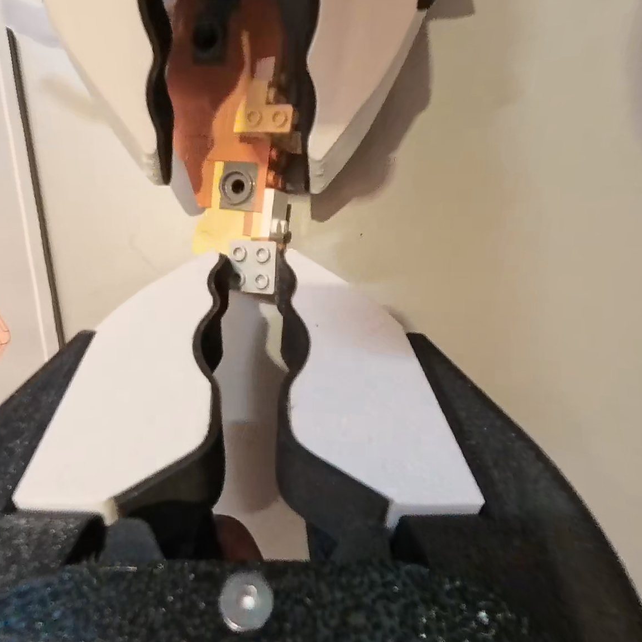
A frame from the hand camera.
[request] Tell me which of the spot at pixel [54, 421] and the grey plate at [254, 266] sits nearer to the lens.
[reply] Of the spot at pixel [54, 421] and the grey plate at [254, 266], the one in front from the camera's view is the spot at pixel [54, 421].
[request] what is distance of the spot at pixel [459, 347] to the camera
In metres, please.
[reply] The spot at pixel [459, 347] is at a depth of 0.185m.
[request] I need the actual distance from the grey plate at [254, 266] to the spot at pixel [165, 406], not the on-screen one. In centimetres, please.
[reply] The estimated distance from the spot at pixel [165, 406] to the grey plate at [254, 266] is 6.9cm.
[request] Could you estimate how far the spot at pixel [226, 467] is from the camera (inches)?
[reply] From the lens, the spot at pixel [226, 467] is about 7.1in away.
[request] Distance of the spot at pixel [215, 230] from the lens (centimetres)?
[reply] In camera coordinates, the spot at pixel [215, 230] has a depth of 15.1cm.
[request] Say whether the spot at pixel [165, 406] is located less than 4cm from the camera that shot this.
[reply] nope
